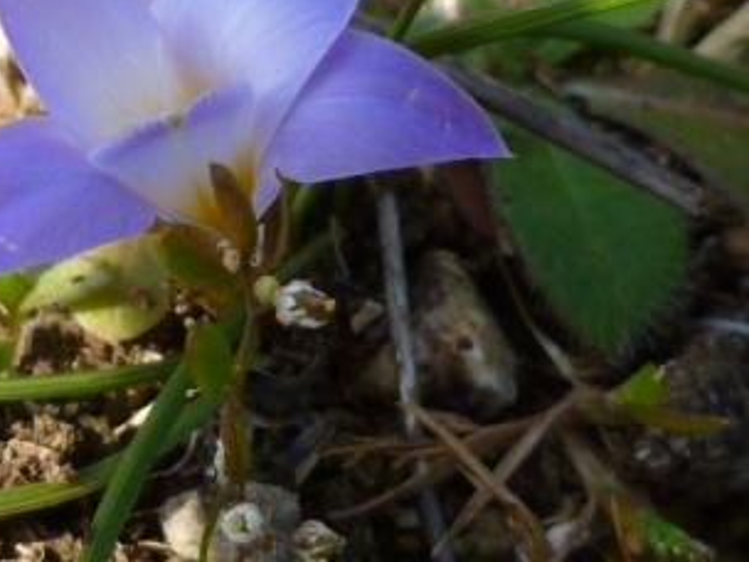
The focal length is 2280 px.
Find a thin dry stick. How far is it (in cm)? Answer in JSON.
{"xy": [582, 141], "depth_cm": 13.8}
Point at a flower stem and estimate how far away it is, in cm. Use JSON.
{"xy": [237, 405], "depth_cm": 12.1}
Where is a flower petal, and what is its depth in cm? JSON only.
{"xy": [16, 208], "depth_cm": 11.0}
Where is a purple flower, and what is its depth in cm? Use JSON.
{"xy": [176, 72], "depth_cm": 11.8}
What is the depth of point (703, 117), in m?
0.147
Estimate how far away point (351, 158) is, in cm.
11.1
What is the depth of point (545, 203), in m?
0.143
